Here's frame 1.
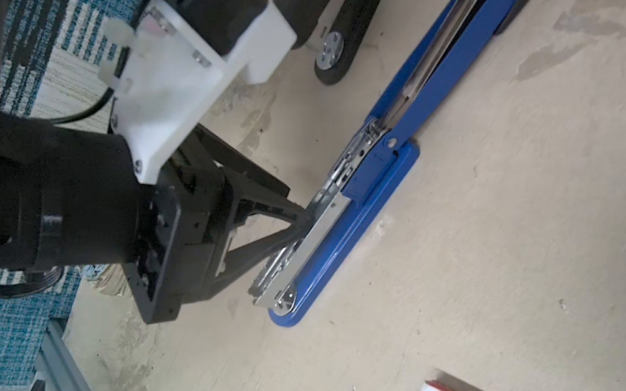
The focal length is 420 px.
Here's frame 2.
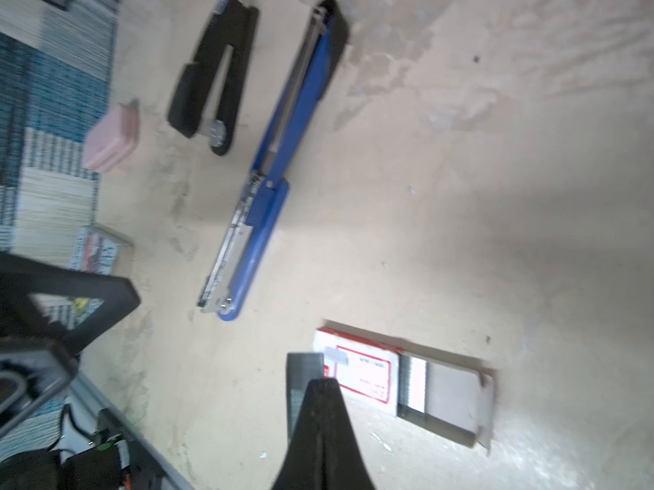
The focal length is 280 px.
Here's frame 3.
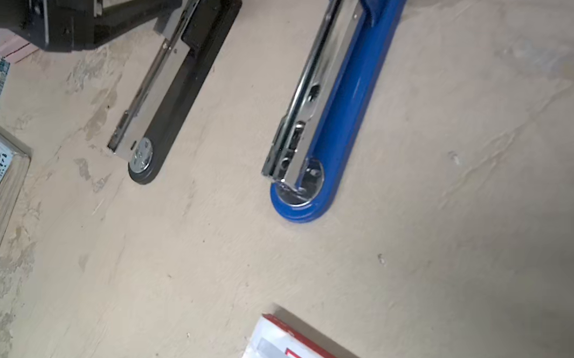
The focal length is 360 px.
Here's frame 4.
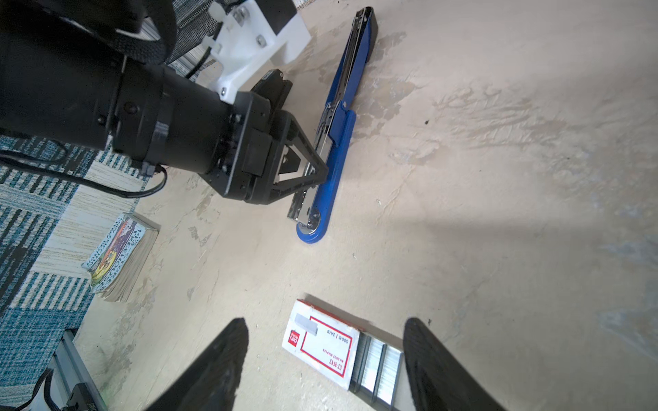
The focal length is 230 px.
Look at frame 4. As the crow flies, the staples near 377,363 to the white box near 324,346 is 0.04 meters.
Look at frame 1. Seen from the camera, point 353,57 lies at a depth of 0.33 meters.
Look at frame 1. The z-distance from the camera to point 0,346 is 0.66 meters.
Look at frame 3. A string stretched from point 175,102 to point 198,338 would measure 0.18 meters.
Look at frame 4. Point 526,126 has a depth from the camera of 0.18 meters.
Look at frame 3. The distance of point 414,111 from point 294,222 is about 0.08 meters.
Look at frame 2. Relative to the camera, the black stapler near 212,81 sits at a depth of 0.28 meters.
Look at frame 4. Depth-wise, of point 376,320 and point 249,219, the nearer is point 376,320.
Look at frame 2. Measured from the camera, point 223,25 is 0.28 meters away.
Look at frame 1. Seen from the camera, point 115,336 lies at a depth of 0.51 meters.
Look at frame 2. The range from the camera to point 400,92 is 0.20 meters.
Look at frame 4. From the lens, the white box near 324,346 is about 0.19 meters away.
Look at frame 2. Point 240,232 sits 0.25 meters from the camera.
